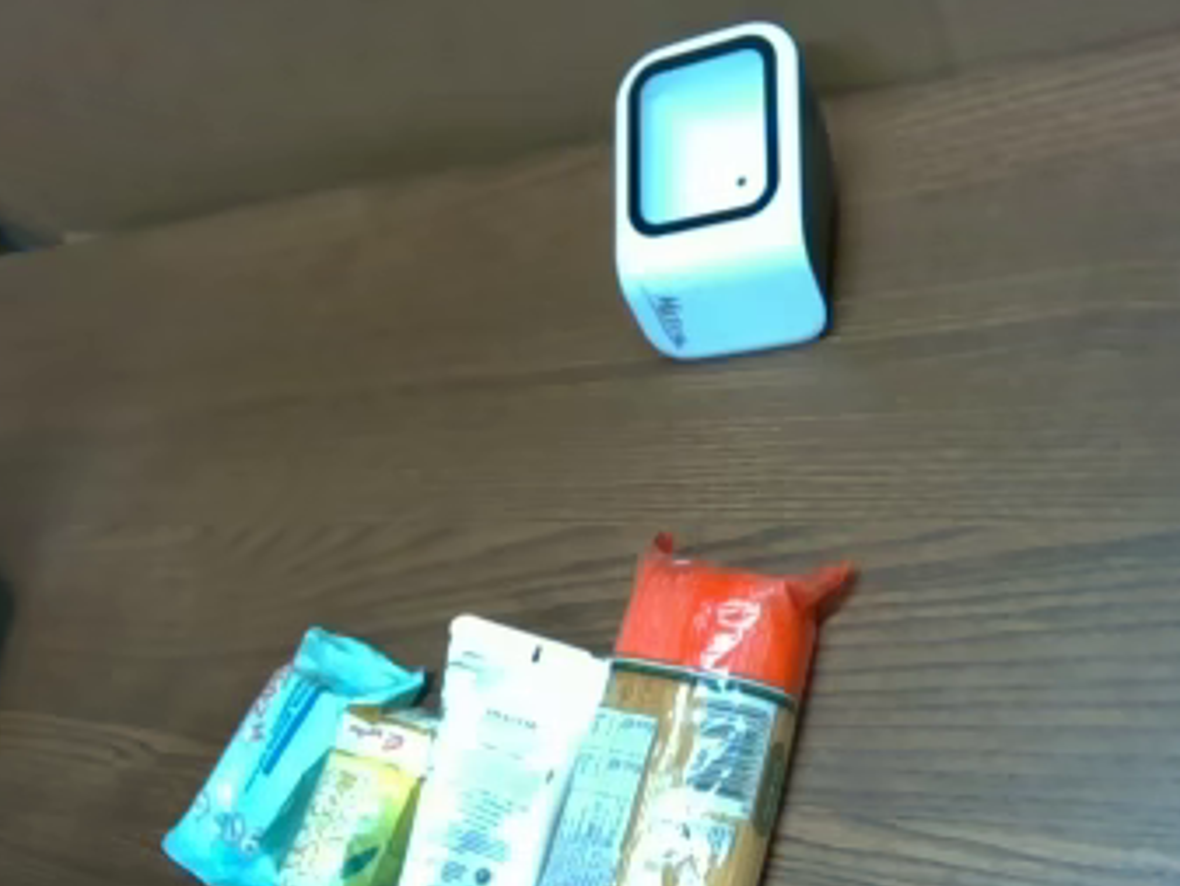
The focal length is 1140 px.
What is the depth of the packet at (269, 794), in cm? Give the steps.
Actual size ≈ 12.8 cm
Edge pixels: (208, 885), (370, 648)
Size in the image = √((370 − 208)² + (885 − 648)²) = 287 px
Distance from the camera = focal length × actual size ÷ size in the image = 1140 × 12.8 ÷ 287 = 50.8 cm
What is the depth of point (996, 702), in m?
0.414
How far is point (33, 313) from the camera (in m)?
0.868
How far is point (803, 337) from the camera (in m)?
0.524
